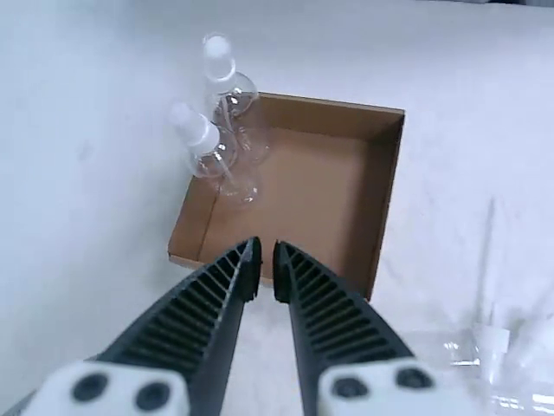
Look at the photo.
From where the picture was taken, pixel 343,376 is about 8.1 cm away.
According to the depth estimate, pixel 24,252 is 38.5 cm from the camera.
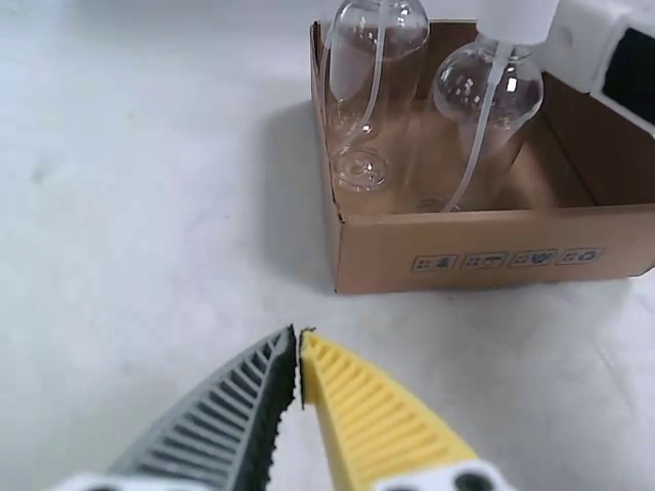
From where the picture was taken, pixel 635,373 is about 20.6 cm away.
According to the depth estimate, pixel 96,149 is 28.0 cm from the camera.
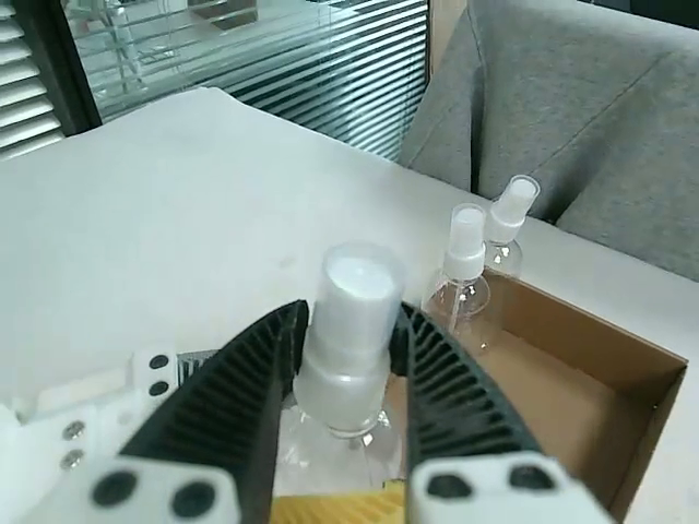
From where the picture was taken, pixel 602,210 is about 48.9 cm away.
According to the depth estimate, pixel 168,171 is 65.5 cm from the camera.
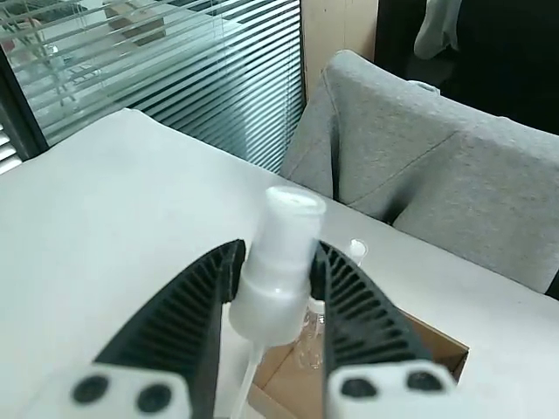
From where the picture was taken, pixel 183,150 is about 78.9 cm away.
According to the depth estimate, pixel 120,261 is 55.4 cm from the camera.
